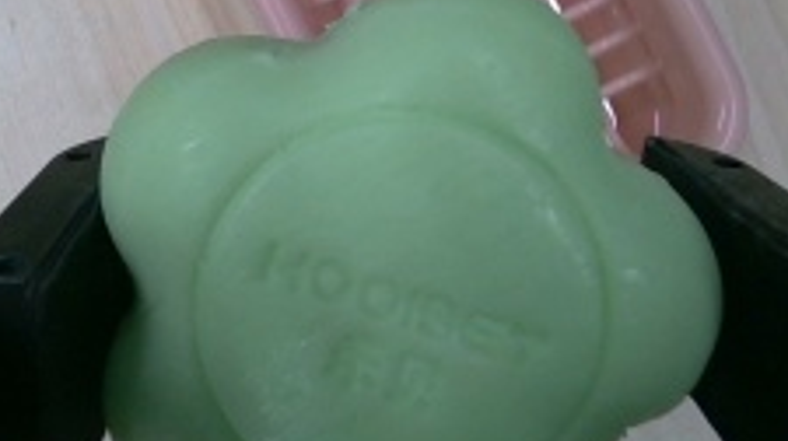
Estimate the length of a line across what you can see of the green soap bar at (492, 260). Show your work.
Real size ≈ 5.6 cm
Opposite edges: (127, 260), (712, 260)
Size in the image = 712 - 127 = 585 px
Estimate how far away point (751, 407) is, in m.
0.075
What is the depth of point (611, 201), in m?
0.069
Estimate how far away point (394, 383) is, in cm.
6.7
